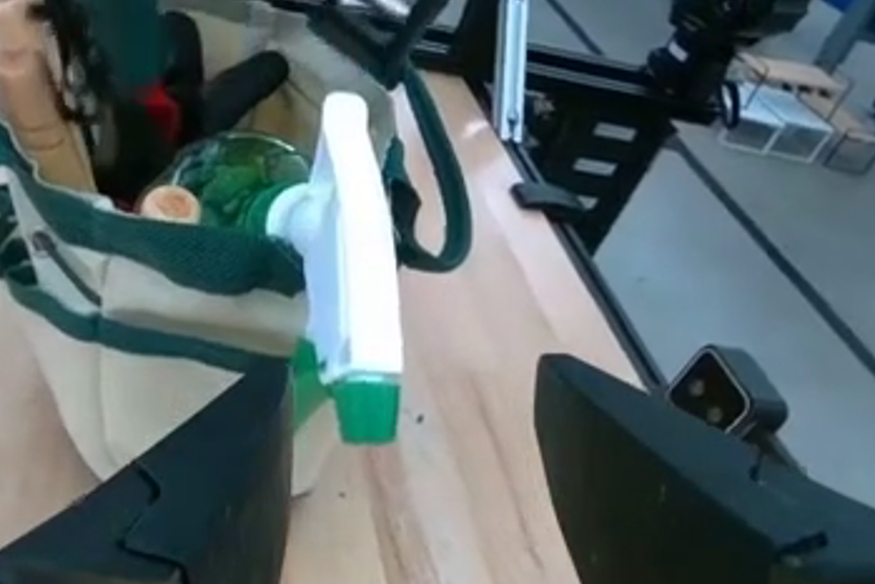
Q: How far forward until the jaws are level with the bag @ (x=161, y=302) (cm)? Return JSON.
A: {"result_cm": 11.6}
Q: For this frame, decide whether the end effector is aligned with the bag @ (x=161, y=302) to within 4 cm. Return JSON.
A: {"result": false}
